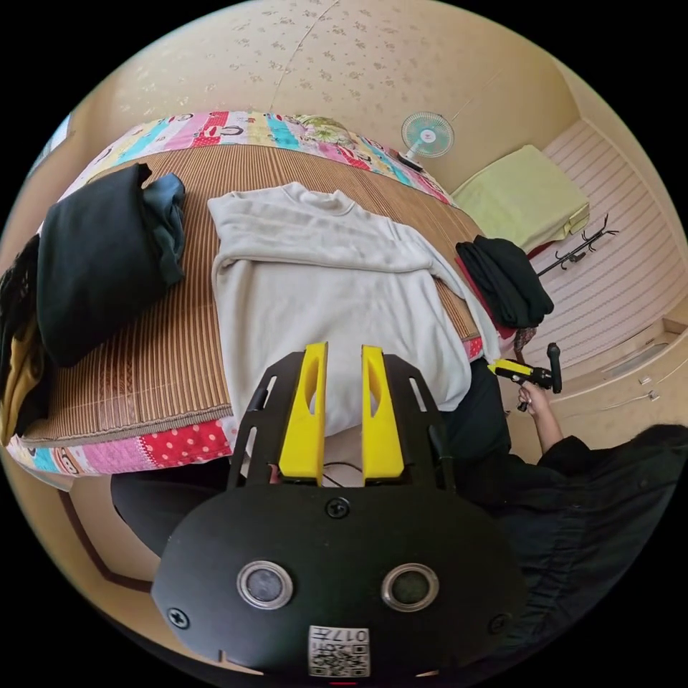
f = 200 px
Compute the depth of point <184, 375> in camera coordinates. About 17.7 cm
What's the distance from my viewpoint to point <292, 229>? About 30.2 cm
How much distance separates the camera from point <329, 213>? About 36.7 cm
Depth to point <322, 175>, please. About 45.4 cm
